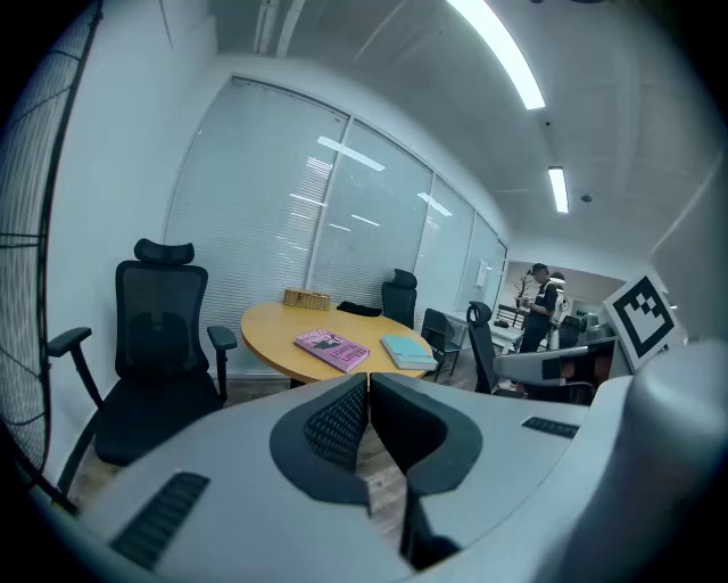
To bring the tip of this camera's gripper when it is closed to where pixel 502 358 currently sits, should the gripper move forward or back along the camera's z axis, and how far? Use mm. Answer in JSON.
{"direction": "forward", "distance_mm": 23}

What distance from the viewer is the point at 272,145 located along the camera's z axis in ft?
2.908

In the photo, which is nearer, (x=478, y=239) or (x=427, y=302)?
(x=427, y=302)

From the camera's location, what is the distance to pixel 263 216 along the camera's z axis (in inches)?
39.22

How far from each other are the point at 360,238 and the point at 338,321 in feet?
2.536

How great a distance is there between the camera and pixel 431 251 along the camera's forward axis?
1886 millimetres

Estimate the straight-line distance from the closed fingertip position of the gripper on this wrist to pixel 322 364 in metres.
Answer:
0.445

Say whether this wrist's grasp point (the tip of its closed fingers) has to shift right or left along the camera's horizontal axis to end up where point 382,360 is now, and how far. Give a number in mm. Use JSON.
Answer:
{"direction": "right", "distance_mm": 55}

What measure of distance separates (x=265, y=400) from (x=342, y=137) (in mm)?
1668

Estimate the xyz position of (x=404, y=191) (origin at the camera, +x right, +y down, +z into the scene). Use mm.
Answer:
(374, -973, 1520)

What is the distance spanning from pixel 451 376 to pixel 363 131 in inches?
111.60

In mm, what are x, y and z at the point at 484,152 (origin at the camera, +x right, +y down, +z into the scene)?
(1613, -1910, 1684)

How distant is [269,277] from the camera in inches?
43.49

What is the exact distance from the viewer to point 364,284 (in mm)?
1521

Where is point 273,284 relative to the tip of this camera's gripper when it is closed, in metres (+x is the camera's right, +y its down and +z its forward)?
(-0.663, -0.105, 1.021)

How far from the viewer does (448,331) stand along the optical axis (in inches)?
63.56

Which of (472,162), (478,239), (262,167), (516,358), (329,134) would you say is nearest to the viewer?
(516,358)

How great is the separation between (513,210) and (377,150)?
3.419 metres

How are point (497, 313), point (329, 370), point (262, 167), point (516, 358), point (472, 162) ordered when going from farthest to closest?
point (497, 313) → point (472, 162) → point (262, 167) → point (329, 370) → point (516, 358)

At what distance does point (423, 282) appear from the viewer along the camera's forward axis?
1.923 m

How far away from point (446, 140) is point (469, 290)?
7.333ft

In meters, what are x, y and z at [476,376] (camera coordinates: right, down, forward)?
(1.541, 1.192, 2.025)

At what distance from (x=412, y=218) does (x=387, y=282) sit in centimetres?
74.4

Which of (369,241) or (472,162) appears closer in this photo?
(369,241)

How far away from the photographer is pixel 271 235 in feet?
3.451

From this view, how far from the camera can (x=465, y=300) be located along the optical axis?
257.6 centimetres

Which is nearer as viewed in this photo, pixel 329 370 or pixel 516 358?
pixel 516 358
